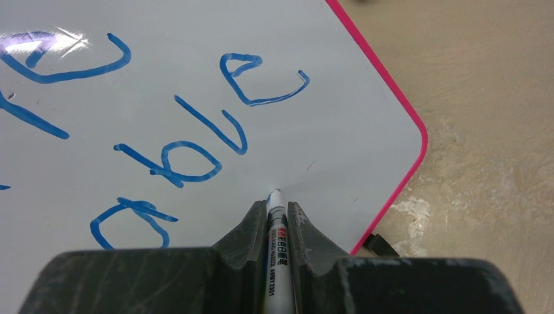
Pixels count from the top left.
Input: depth from camera for point (276, 57)
[inches]
Output: 6.3 inches
Input: Quick one: depth of point (502, 217) (inches)?
Output: 9.1 inches
Input: Point (524, 58) and point (353, 234): which of them is farther from the lens?
Output: Point (524, 58)
Input: I'm trying to tell which is farther from the camera, point (450, 62) or point (406, 101).
Output: Point (450, 62)
Input: How far off is point (159, 144) from whoever took this picture (inches)?
Output: 5.8 inches
Input: How far is it from point (276, 57) over to point (502, 217) (inches)?
Output: 8.8 inches
